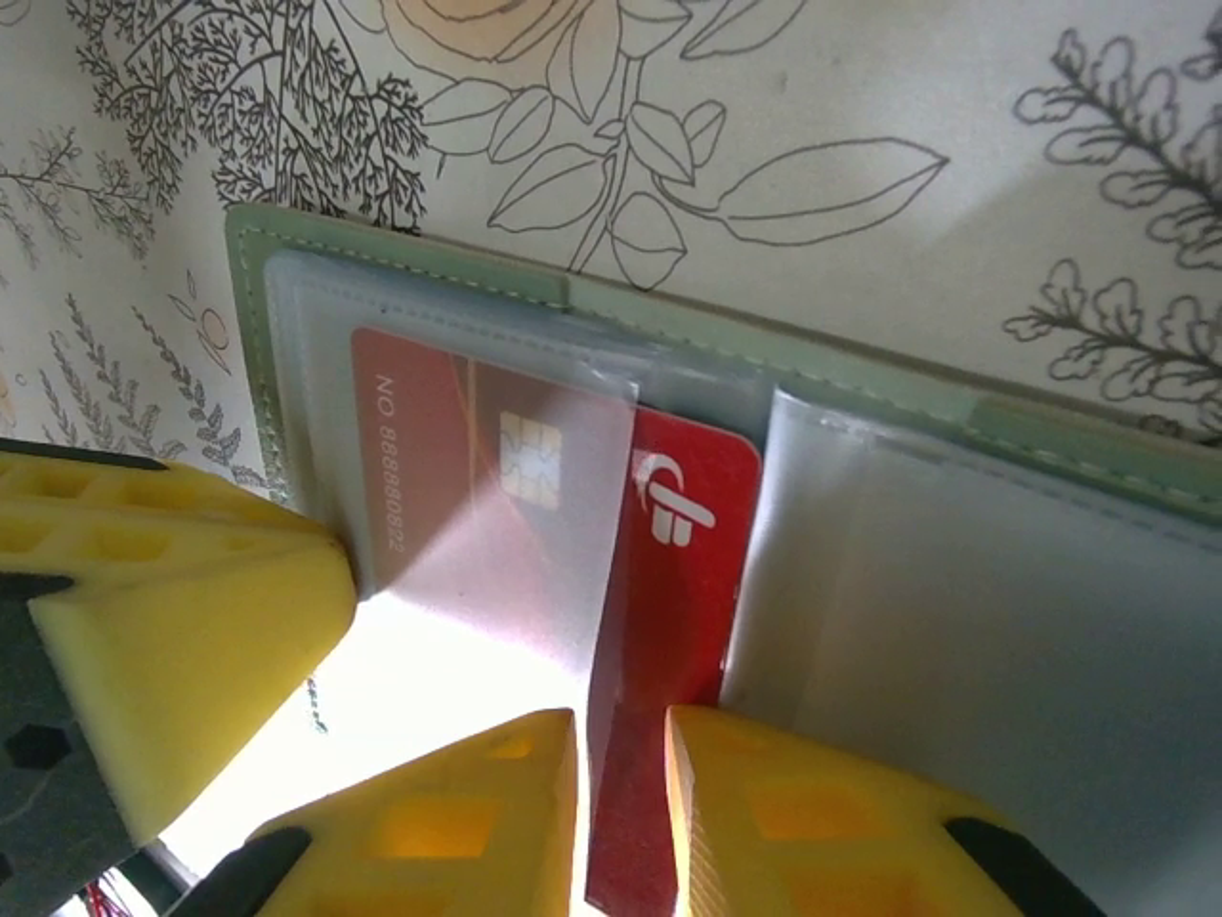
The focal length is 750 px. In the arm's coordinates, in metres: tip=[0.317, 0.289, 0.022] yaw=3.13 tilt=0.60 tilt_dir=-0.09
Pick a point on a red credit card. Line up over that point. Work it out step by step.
Red credit card: at (678, 554)
Going straight down, the gripper lands at: (644, 721)
Error right in the image ~ 0.005 m
Error up in the image ~ 0.026 m
Image right, in the arm's axes = (cos(yaw), sin(yaw)) = (cos(3.13), sin(3.13)) = (-1.000, 0.012)
Image up, in the arm's axes = (-sin(yaw), cos(yaw)) = (-0.012, -1.000)
Move = error right * image right + error up * image up = 0.005 * (-1.000, 0.012) + 0.026 * (-0.012, -1.000) = (-0.005, -0.026) m
Target = tip + move = (0.317, 0.289) + (-0.005, -0.026) = (0.312, 0.263) m
Length of the move = sqrt((-0.005)**2 + (-0.026)**2) = 0.026 m
Already lined up (within 0.02 m)? 0.026 >= 0.02, so no
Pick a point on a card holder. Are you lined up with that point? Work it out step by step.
Card holder: at (898, 430)
Going straight down, the gripper lands at: (644, 721)
Error right in the image ~ 0.025 m
Error up in the image ~ 0.044 m
Image right, in the arm's axes = (cos(yaw), sin(yaw)) = (cos(3.13), sin(3.13)) = (-1.000, 0.012)
Image up, in the arm's axes = (-sin(yaw), cos(yaw)) = (-0.012, -1.000)
Move = error right * image right + error up * image up = 0.025 * (-1.000, 0.012) + 0.044 * (-0.012, -1.000) = (-0.026, -0.044) m
Target = tip + move = (0.317, 0.289) + (-0.026, -0.044) = (0.291, 0.245) m
Length of the move = sqrt((-0.026)**2 + (-0.044)**2) = 0.051 m
Lined up (within 0.02 m)? 0.051 >= 0.02, so no
